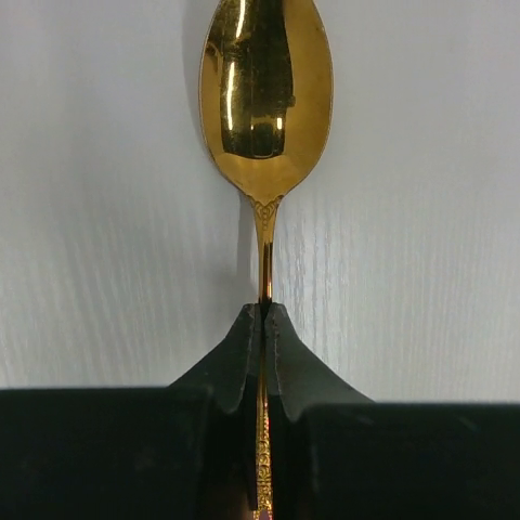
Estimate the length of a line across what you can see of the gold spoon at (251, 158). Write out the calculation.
Real size ≈ 3.3 cm
Edges: (213, 158), (319, 158)
Size in pixels = 319 − 213 = 106 px
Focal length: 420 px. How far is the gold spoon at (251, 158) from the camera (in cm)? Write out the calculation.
Distance from the camera = focal length × real size / size in pixels = 420 × 3.3 / 106 = 13.1 cm
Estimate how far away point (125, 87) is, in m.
0.13
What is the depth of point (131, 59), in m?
0.13
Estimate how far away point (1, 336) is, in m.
0.14
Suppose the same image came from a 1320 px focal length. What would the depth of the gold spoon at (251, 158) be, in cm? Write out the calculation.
Distance from the camera = focal length × real size / size in pixels = 1320 × 3.3 / 106 = 41.1 cm
